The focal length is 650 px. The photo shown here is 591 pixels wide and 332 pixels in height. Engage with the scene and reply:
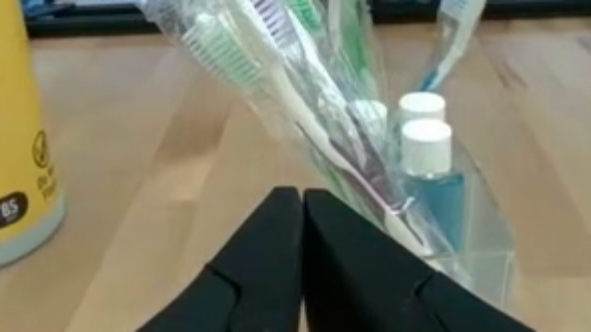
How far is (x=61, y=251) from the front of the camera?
39.5 centimetres

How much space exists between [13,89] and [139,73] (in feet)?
1.001

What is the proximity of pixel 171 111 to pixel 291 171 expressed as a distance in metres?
0.155

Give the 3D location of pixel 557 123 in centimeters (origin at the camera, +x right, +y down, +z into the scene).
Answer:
(19.9, -3.4, 51.5)

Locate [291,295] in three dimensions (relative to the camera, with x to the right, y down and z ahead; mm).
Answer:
(-1, 14, 71)

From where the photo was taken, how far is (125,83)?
24.88 inches

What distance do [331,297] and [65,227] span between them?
36.8cm

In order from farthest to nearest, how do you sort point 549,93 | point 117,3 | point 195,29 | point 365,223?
point 117,3 > point 549,93 > point 195,29 > point 365,223

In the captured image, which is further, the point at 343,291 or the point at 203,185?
the point at 203,185

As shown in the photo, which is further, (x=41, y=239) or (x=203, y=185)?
(x=203, y=185)

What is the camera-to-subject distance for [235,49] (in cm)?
24.5

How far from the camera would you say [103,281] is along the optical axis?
1.221ft

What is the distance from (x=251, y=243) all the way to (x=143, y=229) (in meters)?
0.345

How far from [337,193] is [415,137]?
5.1 cm

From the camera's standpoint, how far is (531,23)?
0.723 meters

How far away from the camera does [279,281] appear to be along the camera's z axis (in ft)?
0.241

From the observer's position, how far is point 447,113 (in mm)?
537

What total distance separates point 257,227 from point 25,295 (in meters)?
0.316

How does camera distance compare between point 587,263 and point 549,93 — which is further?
point 549,93

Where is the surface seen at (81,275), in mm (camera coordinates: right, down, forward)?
(-126, 63, 376)

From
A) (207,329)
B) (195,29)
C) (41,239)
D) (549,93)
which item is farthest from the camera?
(549,93)

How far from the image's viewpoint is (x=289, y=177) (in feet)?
1.514

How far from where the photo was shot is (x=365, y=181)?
264 millimetres
